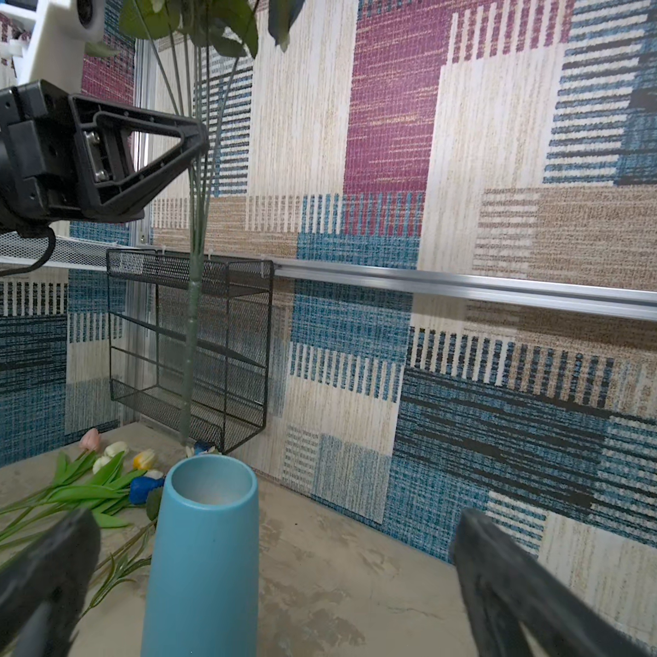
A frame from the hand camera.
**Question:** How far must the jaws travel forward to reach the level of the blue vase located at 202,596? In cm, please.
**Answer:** 8.6

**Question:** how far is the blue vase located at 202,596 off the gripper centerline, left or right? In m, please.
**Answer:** 0.048 to the left

